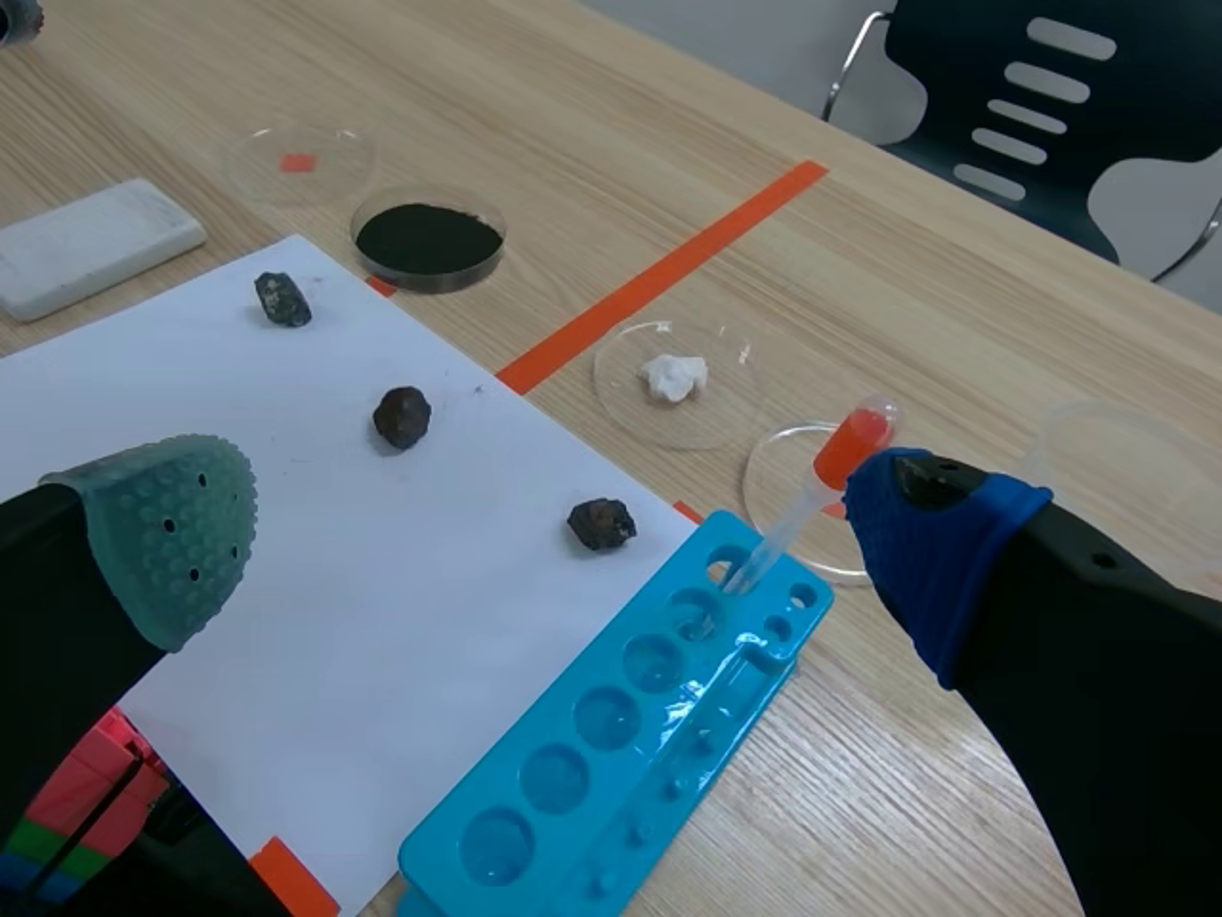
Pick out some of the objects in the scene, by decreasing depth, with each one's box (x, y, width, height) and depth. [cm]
- black chair: [823, 0, 399, 264]; 103.2 cm
- clear petri dish: [225, 124, 151, 82]; 47.3 cm
- clear petri dish: [349, 185, 159, 109]; 44.1 cm
- black powder: [355, 203, 149, 89]; 43.8 cm
- clear petri dish: [1016, 399, 206, 199]; 39.9 cm
- clear petri dish: [594, 321, 170, 130]; 39.6 cm
- white cotton ball: [638, 353, 70, 50]; 38.3 cm
- white rectangular block: [0, 180, 206, 141]; 37.6 cm
- dark rock: [254, 273, 57, 56]; 37.5 cm
- clear petri dish: [743, 420, 128, 166]; 37.4 cm
- dark rock: [372, 386, 60, 63]; 34.1 cm
- white paper sheet: [0, 237, 691, 676]; 32.1 cm
- dark rock: [567, 499, 69, 51]; 31.9 cm
- blue test tube rack: [399, 512, 433, 405]; 21.5 cm

